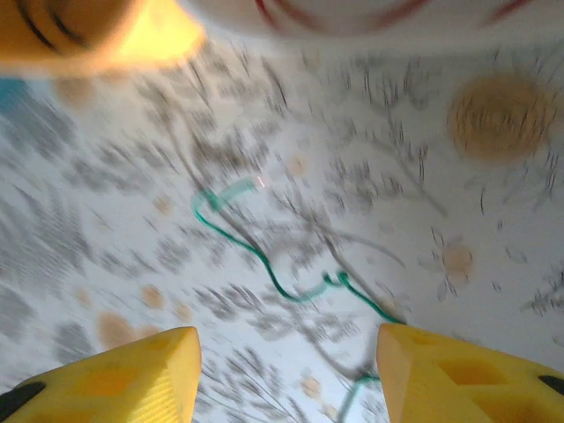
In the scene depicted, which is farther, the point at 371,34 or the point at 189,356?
the point at 371,34

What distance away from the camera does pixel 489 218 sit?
15.6cm

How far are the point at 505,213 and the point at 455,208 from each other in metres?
0.021

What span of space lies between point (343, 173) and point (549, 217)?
0.303ft

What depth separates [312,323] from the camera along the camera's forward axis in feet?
0.660

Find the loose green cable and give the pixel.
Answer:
[256,252]

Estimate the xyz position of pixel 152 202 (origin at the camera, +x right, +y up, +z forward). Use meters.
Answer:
(-0.088, 0.006, 0.230)

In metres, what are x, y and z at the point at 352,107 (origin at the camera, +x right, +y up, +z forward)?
(0.033, 0.051, 0.169)

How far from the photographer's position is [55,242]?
277 millimetres

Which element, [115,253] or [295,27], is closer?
[295,27]

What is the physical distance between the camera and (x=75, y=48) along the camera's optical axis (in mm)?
222

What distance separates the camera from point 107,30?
21.1cm

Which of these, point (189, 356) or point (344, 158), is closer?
point (189, 356)

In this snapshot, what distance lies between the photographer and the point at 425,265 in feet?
0.560

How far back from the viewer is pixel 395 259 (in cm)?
17.6

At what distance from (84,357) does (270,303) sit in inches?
7.71

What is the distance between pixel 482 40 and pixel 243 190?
13.6 centimetres

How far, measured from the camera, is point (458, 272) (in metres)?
0.165
